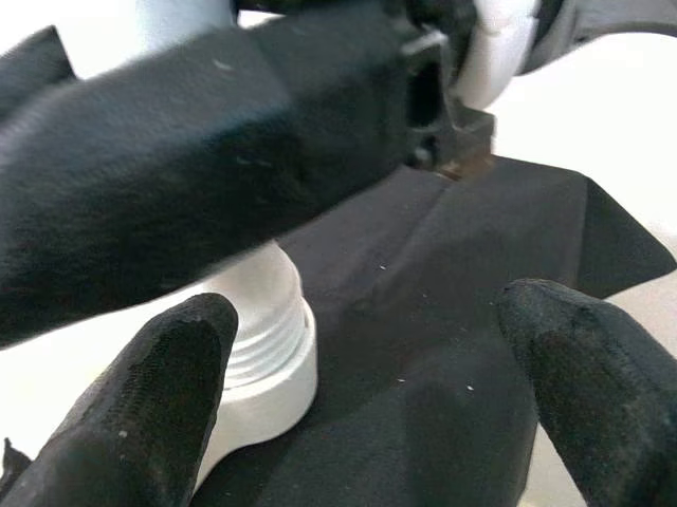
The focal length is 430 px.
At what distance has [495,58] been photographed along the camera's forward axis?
0.094 metres

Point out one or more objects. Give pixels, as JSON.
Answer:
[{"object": "socket", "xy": [259, 354]}]

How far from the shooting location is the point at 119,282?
0.067 meters

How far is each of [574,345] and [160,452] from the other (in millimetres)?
69

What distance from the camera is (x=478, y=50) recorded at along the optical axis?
0.092 m

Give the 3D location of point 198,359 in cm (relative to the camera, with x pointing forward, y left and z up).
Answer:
(7.8, 2.6, -2.0)

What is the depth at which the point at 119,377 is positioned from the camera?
0.066m

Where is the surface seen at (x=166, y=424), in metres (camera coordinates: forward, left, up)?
(0.066, 0.027, -0.026)

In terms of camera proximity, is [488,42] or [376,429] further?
[376,429]

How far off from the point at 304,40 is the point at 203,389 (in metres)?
0.062

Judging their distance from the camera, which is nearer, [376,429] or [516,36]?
[516,36]

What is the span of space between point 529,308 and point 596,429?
2.7cm

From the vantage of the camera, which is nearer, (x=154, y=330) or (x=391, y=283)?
(x=154, y=330)

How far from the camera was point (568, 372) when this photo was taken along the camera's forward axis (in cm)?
7.4

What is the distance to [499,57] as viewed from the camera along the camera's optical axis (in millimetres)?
94

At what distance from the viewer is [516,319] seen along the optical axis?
0.302ft

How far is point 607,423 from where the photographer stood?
0.065 m
